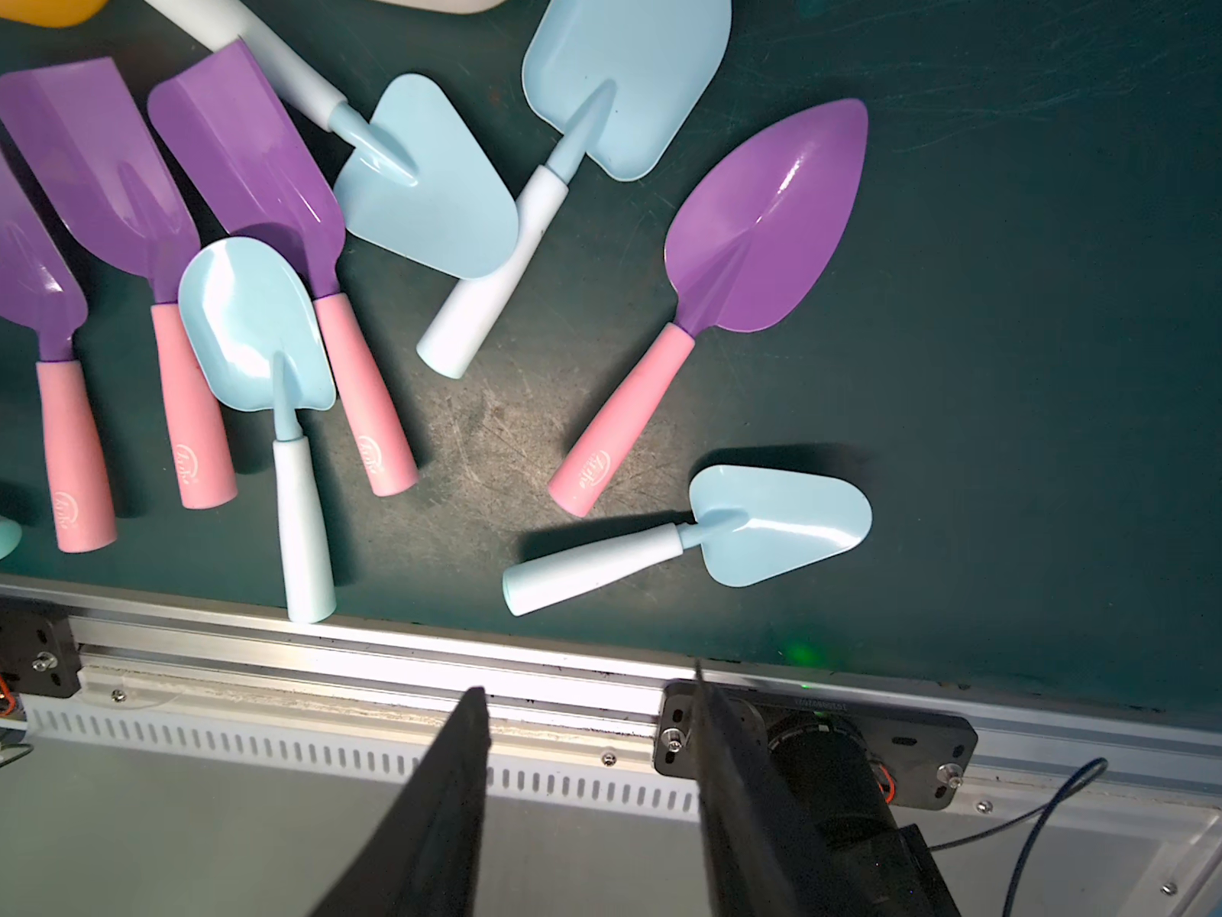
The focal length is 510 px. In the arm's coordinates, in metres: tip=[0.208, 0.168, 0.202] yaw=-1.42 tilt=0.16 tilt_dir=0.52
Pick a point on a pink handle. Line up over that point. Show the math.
Pink handle: pixel (607, 441)
Where the gripper would land: (603, 429)
Error right in the picture ≈ 0.002 m
Error up in the picture ≈ -0.005 m
Picture right, in the arm's axes = (cos(yaw), sin(yaw)) = (cos(-1.42), sin(-1.42)) = (0.150, -0.989)
Picture up, in the arm's axes = (-sin(yaw), cos(yaw)) = (0.989, 0.150)
Move = error right × picture right + error up × picture up = 0.002 × (0.150, -0.989) + (-0.005) × (0.989, 0.150) = (-0.005, -0.003) m
Goal = tip + move = (0.208, 0.168) + (-0.005, -0.003) = (0.203, 0.165) m
Length of the move = √((-0.005)² + (-0.003)²) = 0.006 m
Lined up to begin with (within 0.02 m)? 0.006 < 0.02, so yes
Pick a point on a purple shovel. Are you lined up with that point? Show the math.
Purple shovel: pixel (755, 234)
Where the gripper would land: (603, 429)
Error right in the picture ≈ 0.070 m
Error up in the picture ≈ 0.086 m
Picture right, in the arm's axes = (cos(yaw), sin(yaw)) = (cos(-1.42), sin(-1.42)) = (0.150, -0.989)
Picture up, in the arm's axes = (-sin(yaw), cos(yaw)) = (0.989, 0.150)
Move = error right × picture right + error up × picture up = 0.070 × (0.150, -0.989) + 0.086 × (0.989, 0.150) = (0.096, -0.056) m
Goal = tip + move = (0.208, 0.168) + (0.096, -0.056) = (0.304, 0.112) m
Length of the move = √(0.096² + (-0.056)²) = 0.111 m
Lined up (within 0.02 m)? 0.111 ≥ 0.02, so no
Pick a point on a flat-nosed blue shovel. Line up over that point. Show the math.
Flat-nosed blue shovel: pixel (775, 520)
Where the gripper would land: (603, 429)
Error right in the picture ≈ 0.094 m
Error up in the picture ≈ -0.051 m
Picture right, in the arm's axes = (cos(yaw), sin(yaw)) = (cos(-1.42), sin(-1.42)) = (0.150, -0.989)
Picture up, in the arm's axes = (-sin(yaw), cos(yaw)) = (0.989, 0.150)
Move = error right × picture right + error up × picture up = 0.094 × (0.150, -0.989) + (-0.051) × (0.989, 0.150) = (-0.036, -0.101) m
Goal = tip + move = (0.208, 0.168) + (-0.036, -0.101) = (0.172, 0.067) m
Length of the move = √((-0.036)² + (-0.101)²) = 0.107 m
Lined up to begin with (within 0.02 m)? 0.107 ≥ 0.02, so no
